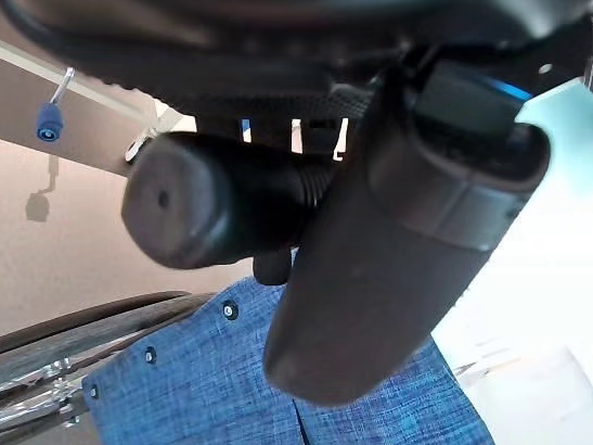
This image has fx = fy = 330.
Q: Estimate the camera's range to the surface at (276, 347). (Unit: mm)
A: 68 mm
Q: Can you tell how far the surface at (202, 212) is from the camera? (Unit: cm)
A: 7 cm
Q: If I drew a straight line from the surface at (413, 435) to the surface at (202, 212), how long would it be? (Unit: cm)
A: 18 cm
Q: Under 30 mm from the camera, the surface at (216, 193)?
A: nope
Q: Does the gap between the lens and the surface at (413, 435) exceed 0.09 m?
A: yep
